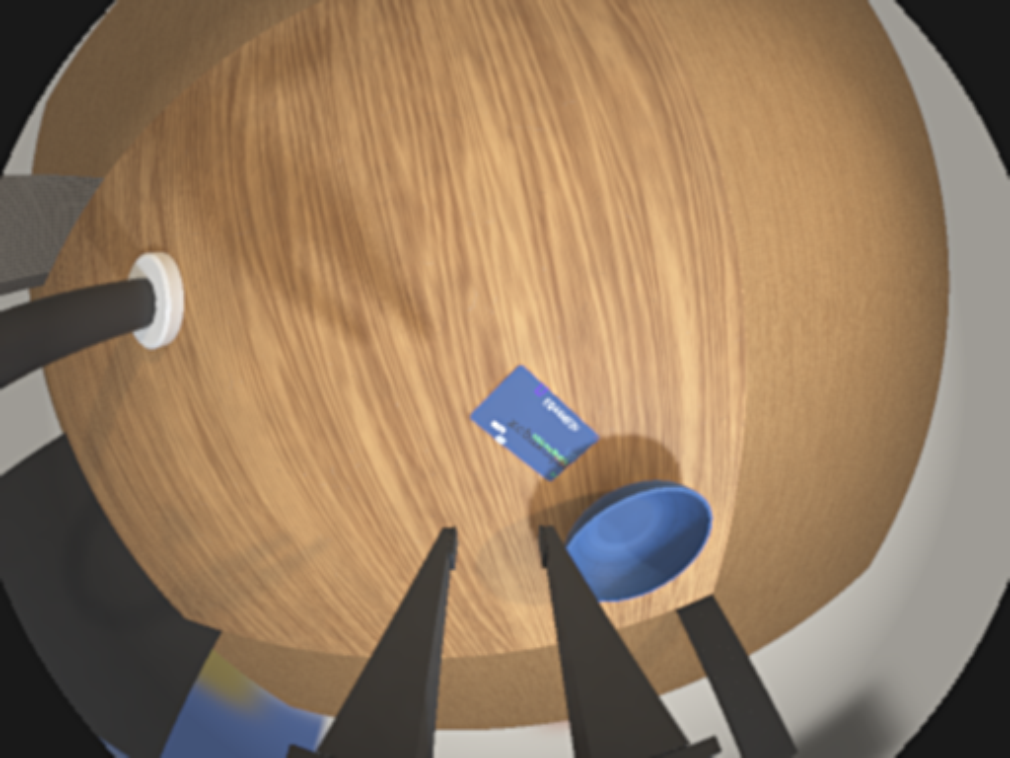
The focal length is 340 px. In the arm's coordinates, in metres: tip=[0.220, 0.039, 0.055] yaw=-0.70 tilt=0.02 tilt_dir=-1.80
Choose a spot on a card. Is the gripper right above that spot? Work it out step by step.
Card: at (533, 423)
Spot straight below the gripper: (494, 423)
Error right in the picture ≈ 0.028 m
Error up in the picture ≈ -0.001 m
Picture right, in the arm's axes = (cos(yaw), sin(yaw)) = (cos(-0.70), sin(-0.70)) = (0.765, -0.644)
Picture up, in the arm's axes = (-sin(yaw), cos(yaw)) = (0.644, 0.765)
Move = error right * picture right + error up * picture up = 0.028 * (0.765, -0.644) + (-0.001) * (0.644, 0.765) = (0.021, -0.019) m
Target = tip + move = (0.220, 0.039) + (0.021, -0.019) = (0.241, 0.020) m
Distance to move = sqrt(0.021^2 + (-0.019)^2) = 0.028 m
Lined up (within 0.02 m)? 0.028 >= 0.02, so no
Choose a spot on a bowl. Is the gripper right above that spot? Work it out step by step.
Bowl: at (640, 537)
Spot straight below the gripper: (494, 423)
Error right in the picture ≈ 0.136 m
Error up in the picture ≈ -0.127 m
Picture right, in the arm's axes = (cos(yaw), sin(yaw)) = (cos(-0.70), sin(-0.70)) = (0.765, -0.644)
Picture up, in the arm's axes = (-sin(yaw), cos(yaw)) = (0.644, 0.765)
Move = error right * picture right + error up * picture up = 0.136 * (0.765, -0.644) + (-0.127) * (0.644, 0.765) = (0.022, -0.185) m
Target = tip + move = (0.220, 0.039) + (0.022, -0.185) = (0.242, -0.146) m
Distance to move = sqrt(0.022^2 + (-0.185)^2) = 0.186 m
Lined up (within 0.02 m)? 0.186 >= 0.02, so no
